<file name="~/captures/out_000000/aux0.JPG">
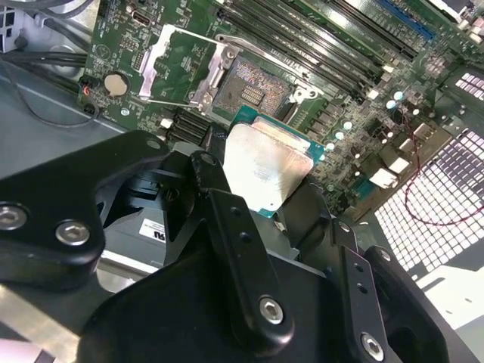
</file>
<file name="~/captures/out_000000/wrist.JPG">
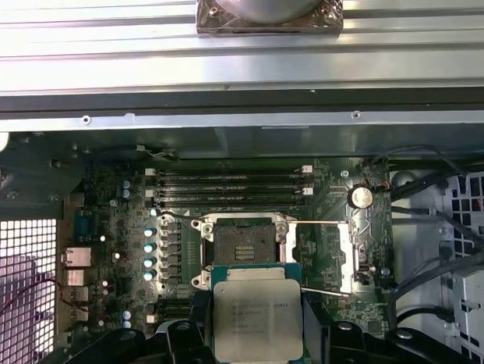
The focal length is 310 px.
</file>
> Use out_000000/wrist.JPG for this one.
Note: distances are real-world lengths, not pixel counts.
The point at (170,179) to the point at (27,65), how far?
8.2 inches
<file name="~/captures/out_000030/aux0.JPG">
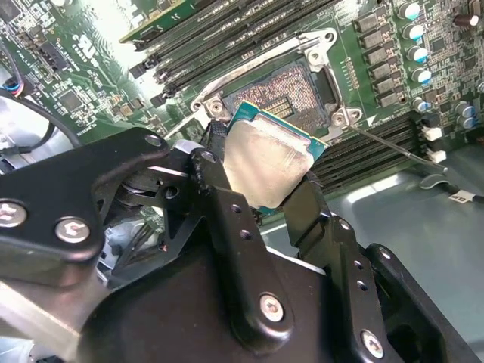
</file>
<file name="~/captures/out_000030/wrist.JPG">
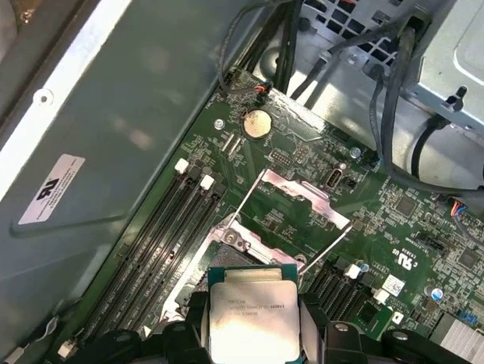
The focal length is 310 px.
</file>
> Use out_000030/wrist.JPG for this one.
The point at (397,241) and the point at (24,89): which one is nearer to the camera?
The point at (24,89)
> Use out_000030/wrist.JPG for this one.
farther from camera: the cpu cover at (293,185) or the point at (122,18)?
The cpu cover at (293,185)
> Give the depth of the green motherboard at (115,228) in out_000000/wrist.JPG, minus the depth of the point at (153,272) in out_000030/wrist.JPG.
3.2 inches
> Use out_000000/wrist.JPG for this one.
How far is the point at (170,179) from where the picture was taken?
11.9 inches
